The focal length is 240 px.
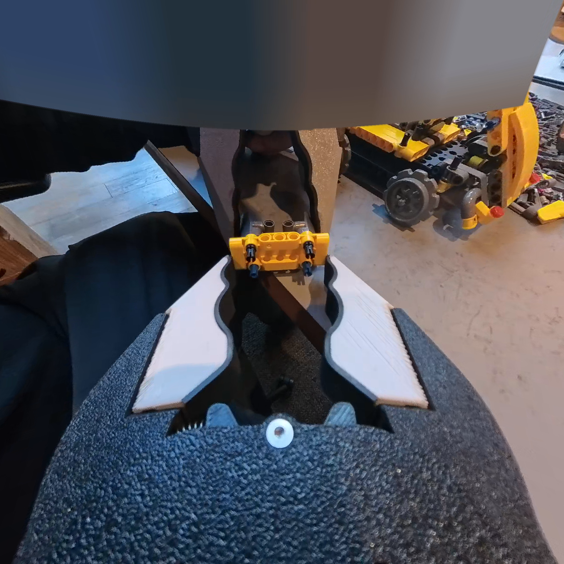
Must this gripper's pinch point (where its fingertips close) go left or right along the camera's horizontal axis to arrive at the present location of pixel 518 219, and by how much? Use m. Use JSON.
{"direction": "right", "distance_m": 0.196}

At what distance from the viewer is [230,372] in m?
0.071

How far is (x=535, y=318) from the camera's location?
0.144 m

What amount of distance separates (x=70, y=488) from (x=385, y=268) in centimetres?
17.0

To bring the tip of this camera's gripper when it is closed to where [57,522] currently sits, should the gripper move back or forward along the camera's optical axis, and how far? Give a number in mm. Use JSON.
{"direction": "back", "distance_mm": 110}

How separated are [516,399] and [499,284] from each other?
0.075 m

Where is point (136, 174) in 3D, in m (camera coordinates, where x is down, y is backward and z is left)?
(-0.641, -1.409, 0.867)

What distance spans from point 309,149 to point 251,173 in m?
0.093

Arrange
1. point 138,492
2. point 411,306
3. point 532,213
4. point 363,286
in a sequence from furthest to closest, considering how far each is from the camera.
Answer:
point 532,213, point 411,306, point 363,286, point 138,492

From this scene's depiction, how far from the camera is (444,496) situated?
43mm

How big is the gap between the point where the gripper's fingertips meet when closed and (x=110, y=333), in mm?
185

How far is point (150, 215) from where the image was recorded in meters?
0.329

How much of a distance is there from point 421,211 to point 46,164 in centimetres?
36.9

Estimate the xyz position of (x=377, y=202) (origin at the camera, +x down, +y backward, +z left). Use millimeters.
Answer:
(-68, -205, -82)

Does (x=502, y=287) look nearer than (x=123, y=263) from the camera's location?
Yes

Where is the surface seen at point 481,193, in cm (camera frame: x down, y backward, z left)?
(-6.1, -16.4, -13.8)

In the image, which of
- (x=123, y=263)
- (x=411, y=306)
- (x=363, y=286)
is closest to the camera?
(x=363, y=286)

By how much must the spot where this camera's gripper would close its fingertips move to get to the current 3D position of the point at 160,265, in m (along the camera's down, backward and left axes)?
(-0.005, -0.121, 0.141)

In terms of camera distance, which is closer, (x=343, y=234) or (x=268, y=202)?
(x=343, y=234)

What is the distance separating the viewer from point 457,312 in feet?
0.478

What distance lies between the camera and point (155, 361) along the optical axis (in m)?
0.072

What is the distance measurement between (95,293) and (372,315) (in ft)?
0.901

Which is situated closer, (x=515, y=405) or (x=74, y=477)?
(x=74, y=477)

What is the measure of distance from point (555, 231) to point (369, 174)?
152mm

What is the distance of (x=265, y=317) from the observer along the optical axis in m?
0.780

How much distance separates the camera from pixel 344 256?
0.170 m

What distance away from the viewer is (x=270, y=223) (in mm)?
159
